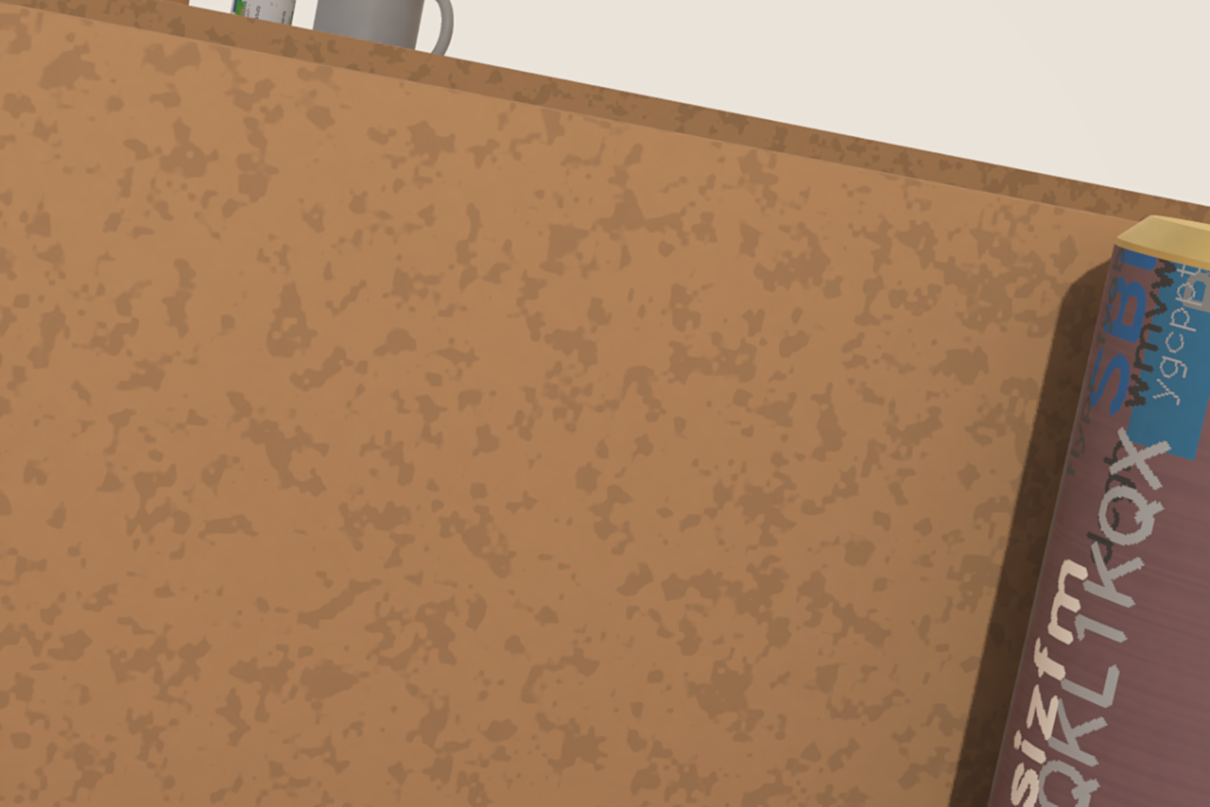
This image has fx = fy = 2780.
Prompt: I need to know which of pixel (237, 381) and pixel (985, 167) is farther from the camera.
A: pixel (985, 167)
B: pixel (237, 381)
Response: A

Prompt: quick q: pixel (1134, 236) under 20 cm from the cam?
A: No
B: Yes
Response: A

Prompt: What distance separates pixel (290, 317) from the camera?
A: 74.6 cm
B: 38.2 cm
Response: B

